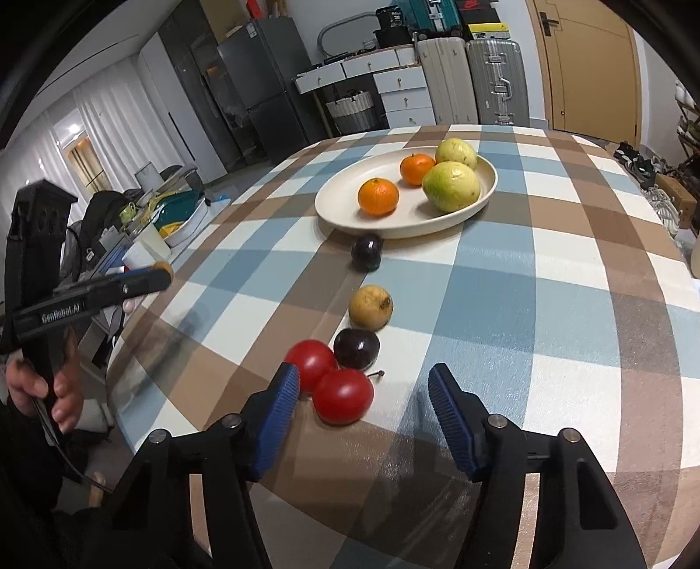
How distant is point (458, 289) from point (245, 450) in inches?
6.46

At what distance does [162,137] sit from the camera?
214.3 cm

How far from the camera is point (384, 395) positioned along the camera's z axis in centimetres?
14.8

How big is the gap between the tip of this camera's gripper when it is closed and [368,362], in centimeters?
2.3

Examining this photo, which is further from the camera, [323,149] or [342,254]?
[323,149]

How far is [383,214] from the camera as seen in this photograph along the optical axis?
0.254 m

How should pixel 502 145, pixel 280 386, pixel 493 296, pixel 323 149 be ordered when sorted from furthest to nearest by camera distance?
pixel 323 149
pixel 502 145
pixel 493 296
pixel 280 386

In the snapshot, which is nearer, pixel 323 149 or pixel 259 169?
pixel 323 149

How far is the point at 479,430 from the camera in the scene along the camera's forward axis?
0.071 metres

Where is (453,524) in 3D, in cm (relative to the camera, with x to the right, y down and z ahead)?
(4.4, 10.6, 9.1)

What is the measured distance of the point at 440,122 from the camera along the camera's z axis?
145.7 cm

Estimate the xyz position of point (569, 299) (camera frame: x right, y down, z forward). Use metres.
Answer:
(0.145, -0.003, 0.147)

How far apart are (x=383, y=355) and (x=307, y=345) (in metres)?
0.048

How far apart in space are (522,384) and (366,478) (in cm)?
9.9

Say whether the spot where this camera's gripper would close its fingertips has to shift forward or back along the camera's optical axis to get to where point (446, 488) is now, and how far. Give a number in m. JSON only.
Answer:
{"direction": "back", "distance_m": 0.025}

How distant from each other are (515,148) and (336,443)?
45.0cm

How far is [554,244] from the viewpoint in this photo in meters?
0.181

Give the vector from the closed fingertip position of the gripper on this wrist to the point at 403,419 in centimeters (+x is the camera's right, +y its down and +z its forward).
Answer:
(2.1, 2.6, 0.7)

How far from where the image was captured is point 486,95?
1.152 m

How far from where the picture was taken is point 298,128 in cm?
180.5

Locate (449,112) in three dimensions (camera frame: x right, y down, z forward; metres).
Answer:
(0.568, -1.253, 1.373)

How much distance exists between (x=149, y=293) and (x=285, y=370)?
0.488 feet

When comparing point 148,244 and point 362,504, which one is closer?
point 362,504

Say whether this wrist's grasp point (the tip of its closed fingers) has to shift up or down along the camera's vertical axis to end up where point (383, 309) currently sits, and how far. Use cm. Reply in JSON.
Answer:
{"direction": "up", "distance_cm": 3.3}

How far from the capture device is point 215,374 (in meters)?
0.193

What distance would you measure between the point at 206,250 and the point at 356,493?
386 millimetres

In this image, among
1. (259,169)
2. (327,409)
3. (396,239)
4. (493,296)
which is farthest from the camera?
(259,169)
